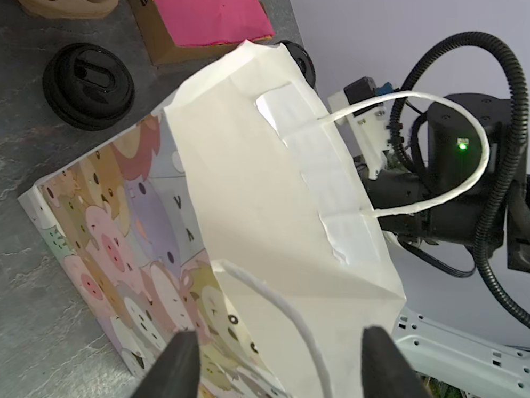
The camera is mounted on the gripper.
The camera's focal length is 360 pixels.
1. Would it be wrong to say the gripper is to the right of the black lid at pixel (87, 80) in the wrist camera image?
no
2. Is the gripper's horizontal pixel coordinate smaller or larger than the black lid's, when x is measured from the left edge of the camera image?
larger
